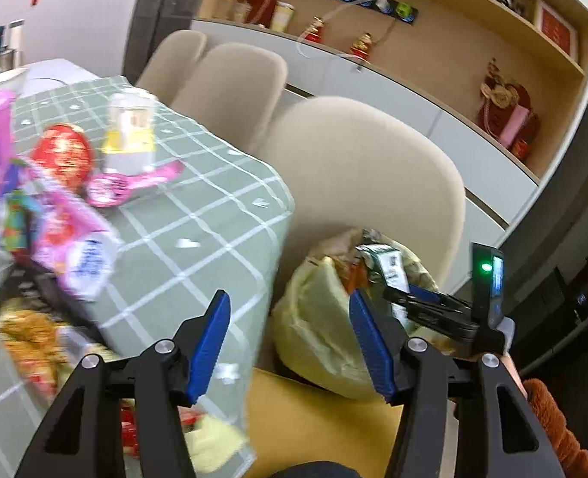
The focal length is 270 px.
Please tell me the depth of the green checked tablecloth at (205, 215) as seen from the camera. Tell me briefly.
Somewhere near 0.230 metres.
How far does the pink wrapper at (136, 181) lie from the point of view of this shot? Tell me briefly.
Around 0.203 metres.
Give me the depth of the pink pouch at (76, 237). Answer in a sentence.
That's 0.133 metres.
Checking: how far is the pink pouch at (76, 237) from the pink wrapper at (136, 181)? Tell me briefly.
Best guess: 0.087 metres.
How far does the surface at (400, 25) lie from the point of view of this shot? Answer in a sentence.
The camera is 0.766 metres from the surface at (400, 25).
How far does the camera sit from the surface at (204, 44)? Answer in a sentence.
That's 0.871 metres.
How far is the surface at (143, 340) from me, looking through this camera? Answer in a sentence.
Its depth is about 0.133 metres.
